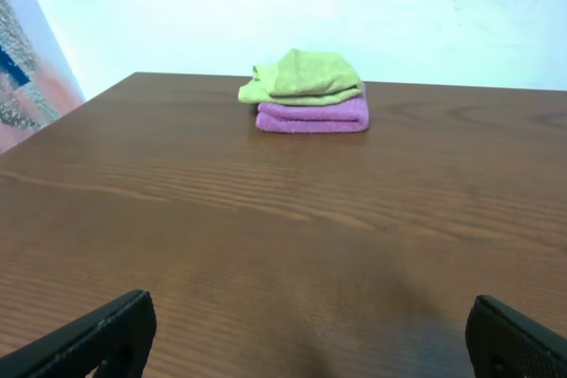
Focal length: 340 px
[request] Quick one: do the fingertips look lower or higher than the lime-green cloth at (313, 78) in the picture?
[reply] Lower.
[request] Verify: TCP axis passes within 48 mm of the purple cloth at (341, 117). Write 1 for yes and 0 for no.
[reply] 0
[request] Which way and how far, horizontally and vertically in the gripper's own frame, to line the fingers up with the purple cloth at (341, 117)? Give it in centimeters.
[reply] Right: 4.5 cm and down: 4.2 cm.
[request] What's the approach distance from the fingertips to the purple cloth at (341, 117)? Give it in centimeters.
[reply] Approx. 38.5 cm.
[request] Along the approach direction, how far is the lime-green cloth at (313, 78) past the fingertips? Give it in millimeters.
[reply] Approx. 425 mm.
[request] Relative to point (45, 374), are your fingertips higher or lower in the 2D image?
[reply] Higher.
